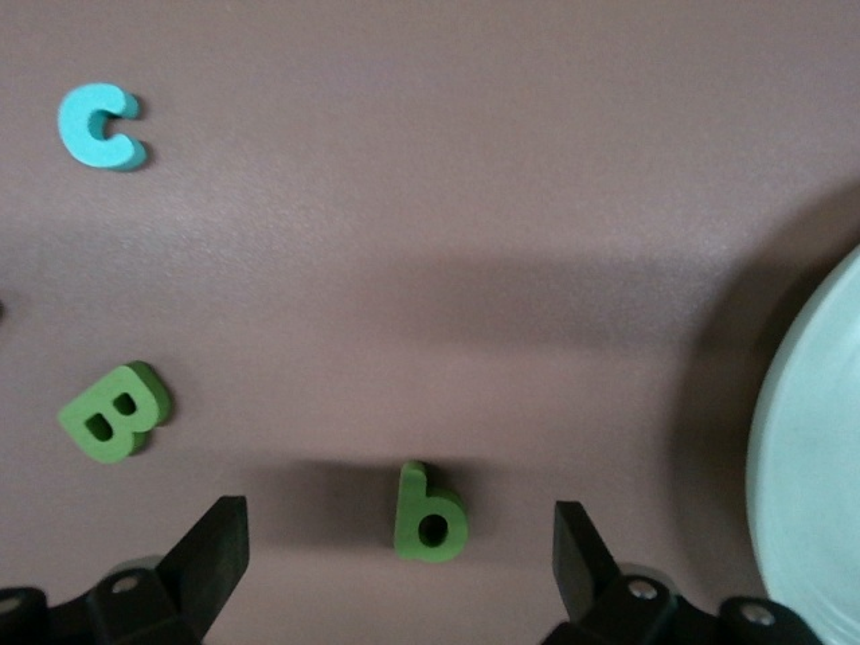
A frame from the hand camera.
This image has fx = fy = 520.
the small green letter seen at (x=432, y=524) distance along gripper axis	1.6 cm
